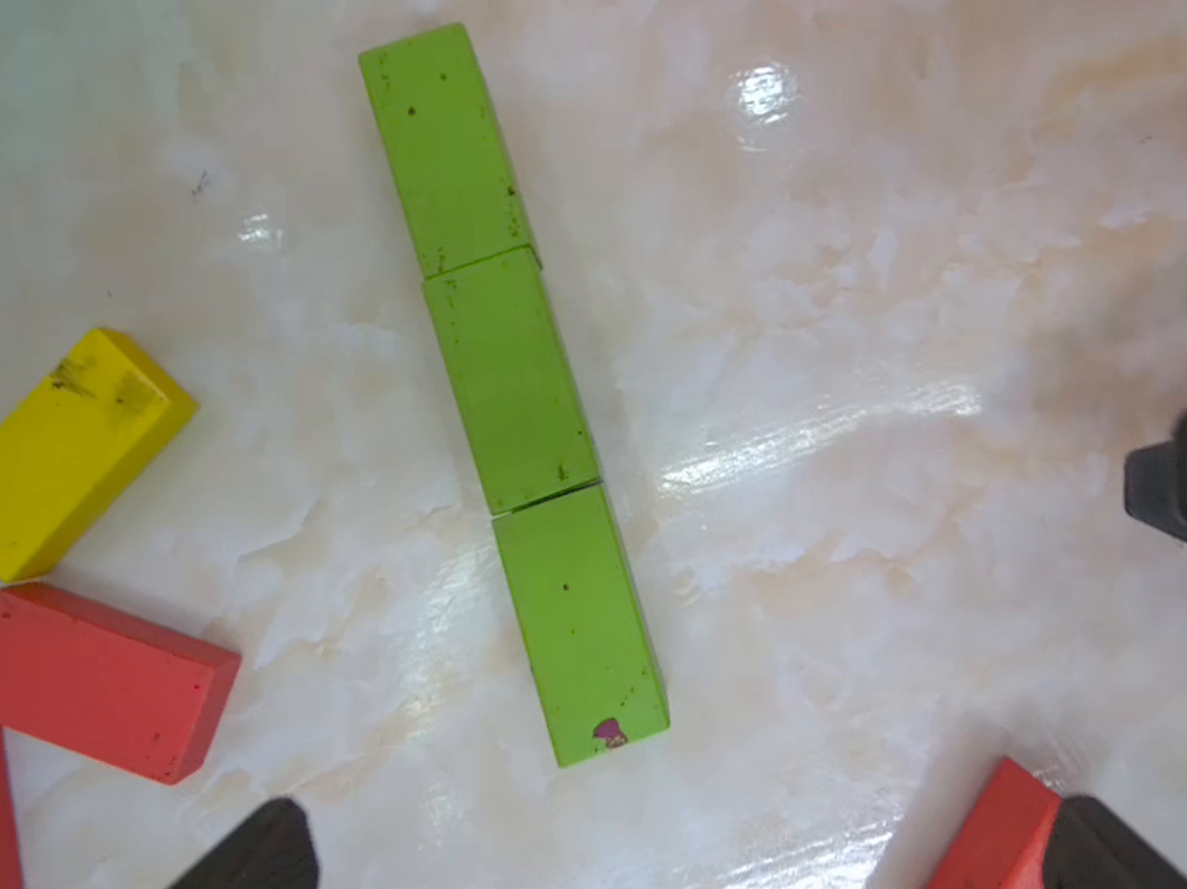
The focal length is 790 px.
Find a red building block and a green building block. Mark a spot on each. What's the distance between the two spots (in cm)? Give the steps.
Red building block: at (92, 679), depth ~ 20.4 cm
Green building block: at (492, 326), depth ~ 20.4 cm
Offset in the image plane ~ 13.4 cm
Depth offset = 20.4 - 20.4 = 0.0 cm
Distance = sqrt(offset in the image plane**2 + depth offset**2) = sqrt(13.4**2 + 0.0**2) = 13.4 cm
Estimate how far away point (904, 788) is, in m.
0.226
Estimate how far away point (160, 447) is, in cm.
22.0
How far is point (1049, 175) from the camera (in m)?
0.244
